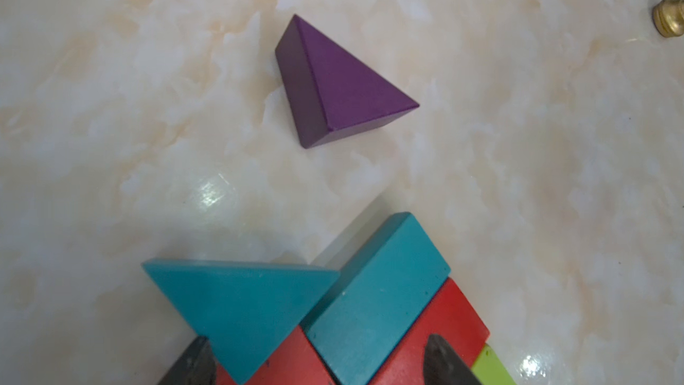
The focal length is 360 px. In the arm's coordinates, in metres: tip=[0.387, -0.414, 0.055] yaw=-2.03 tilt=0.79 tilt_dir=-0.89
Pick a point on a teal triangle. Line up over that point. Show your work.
Teal triangle: pixel (241, 314)
Going straight down, the gripper lands at: (291, 335)
Error right in the picture ≈ -0.020 m
Error up in the picture ≈ 0.009 m
Picture right, in the arm's axes = (cos(yaw), sin(yaw)) = (cos(-2.03), sin(-2.03)) = (-0.443, -0.896)
Picture up, in the arm's axes = (-sin(yaw), cos(yaw)) = (0.896, -0.443)
Move = error right × picture right + error up × picture up = -0.020 × (-0.443, -0.896) + 0.009 × (0.896, -0.443) = (0.017, 0.014) m
Target = tip + move = (0.387, -0.414) + (0.017, 0.014) = (0.404, -0.400) m
Length of the move = √(0.017² + 0.014²) = 0.022 m
Lined up before the move (within 0.02 m)? 0.022 ≥ 0.02, so no
